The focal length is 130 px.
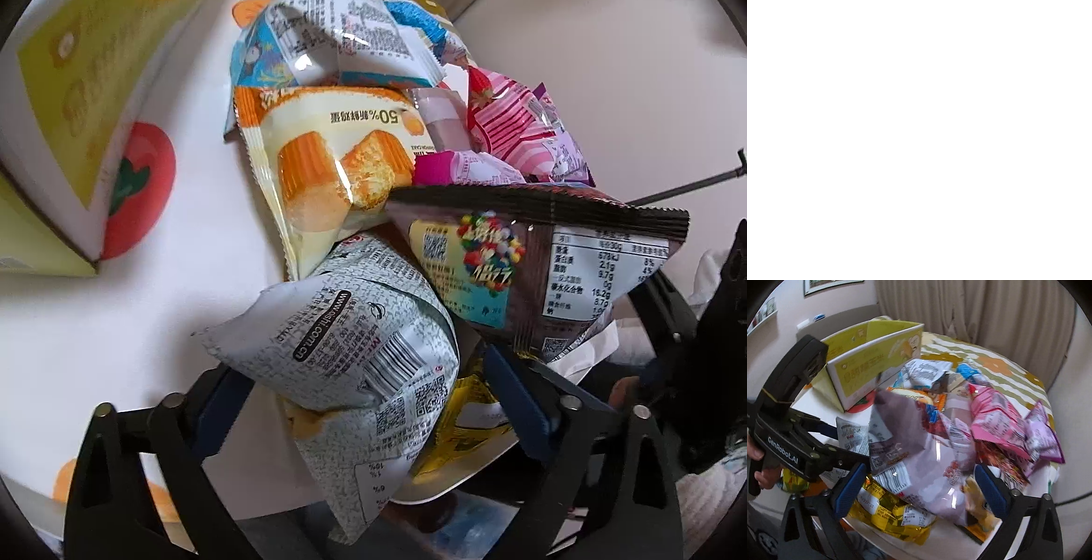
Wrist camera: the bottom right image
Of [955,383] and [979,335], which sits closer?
[955,383]

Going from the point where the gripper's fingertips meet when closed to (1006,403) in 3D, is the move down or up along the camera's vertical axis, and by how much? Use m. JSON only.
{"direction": "up", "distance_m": 0.071}

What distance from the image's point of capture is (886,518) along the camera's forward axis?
101mm

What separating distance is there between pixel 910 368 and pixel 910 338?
127 millimetres

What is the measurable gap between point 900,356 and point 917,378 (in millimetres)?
140

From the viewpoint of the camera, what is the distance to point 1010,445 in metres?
0.143

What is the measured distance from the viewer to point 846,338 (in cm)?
34.0

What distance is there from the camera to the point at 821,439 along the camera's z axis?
215 millimetres

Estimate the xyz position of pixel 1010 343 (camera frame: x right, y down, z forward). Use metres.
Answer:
(0.854, -0.792, 0.835)

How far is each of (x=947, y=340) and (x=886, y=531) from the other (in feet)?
4.240

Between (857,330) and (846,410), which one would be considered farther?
(857,330)

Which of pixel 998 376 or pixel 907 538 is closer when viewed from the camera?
pixel 907 538

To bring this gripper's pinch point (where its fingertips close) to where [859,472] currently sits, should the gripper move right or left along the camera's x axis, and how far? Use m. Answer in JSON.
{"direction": "left", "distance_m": 0.048}

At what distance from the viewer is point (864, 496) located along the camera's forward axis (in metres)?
0.109

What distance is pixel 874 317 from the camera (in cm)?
110.9

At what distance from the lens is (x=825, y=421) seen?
0.810 feet

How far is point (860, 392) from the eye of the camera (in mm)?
258

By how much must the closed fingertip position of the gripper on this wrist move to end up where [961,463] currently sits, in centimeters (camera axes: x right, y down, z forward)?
(5.1, 0.9, 2.7)

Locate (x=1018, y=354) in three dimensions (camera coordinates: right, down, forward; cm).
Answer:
(95.5, -70.6, 87.3)

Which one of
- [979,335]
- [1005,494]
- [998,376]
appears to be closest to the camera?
[1005,494]

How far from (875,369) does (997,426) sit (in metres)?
0.257

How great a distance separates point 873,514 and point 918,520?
0.146 feet

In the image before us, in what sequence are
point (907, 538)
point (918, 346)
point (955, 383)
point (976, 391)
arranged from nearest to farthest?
point (907, 538), point (976, 391), point (955, 383), point (918, 346)

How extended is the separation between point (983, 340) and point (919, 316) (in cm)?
77.1

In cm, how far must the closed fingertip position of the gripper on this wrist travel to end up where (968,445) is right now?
6.4

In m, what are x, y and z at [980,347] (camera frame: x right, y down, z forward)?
(0.527, -0.704, 0.924)

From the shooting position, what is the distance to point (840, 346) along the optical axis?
0.336 metres
